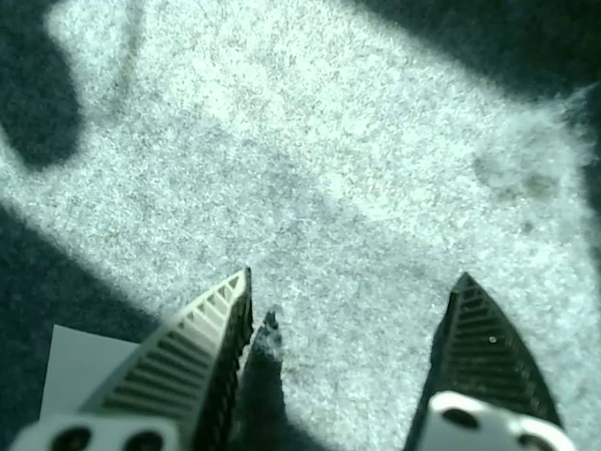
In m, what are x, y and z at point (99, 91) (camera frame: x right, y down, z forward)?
(-0.074, -0.050, 0.158)

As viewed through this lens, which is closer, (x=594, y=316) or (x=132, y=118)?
(x=594, y=316)

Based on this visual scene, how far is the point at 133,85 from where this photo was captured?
0.512ft

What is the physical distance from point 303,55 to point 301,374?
11.0cm

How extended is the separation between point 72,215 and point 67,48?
0.207 feet

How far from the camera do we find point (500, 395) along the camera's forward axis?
3.16 inches

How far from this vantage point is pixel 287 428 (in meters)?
0.147

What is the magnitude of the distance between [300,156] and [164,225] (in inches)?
2.16

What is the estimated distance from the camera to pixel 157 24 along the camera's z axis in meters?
0.155

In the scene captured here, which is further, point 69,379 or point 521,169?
point 69,379

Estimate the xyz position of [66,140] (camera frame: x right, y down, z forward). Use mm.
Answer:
(-87, -32, 160)

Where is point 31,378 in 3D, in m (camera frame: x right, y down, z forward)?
(-0.101, 0.058, 0.161)

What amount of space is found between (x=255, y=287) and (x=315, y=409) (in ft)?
0.151

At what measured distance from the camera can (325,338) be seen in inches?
5.70

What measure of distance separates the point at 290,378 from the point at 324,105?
9.5cm

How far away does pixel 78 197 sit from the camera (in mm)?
159

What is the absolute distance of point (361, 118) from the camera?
0.474 feet

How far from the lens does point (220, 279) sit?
0.151 meters

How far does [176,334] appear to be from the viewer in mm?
98

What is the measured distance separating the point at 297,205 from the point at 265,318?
0.135ft

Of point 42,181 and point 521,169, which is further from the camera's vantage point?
point 42,181
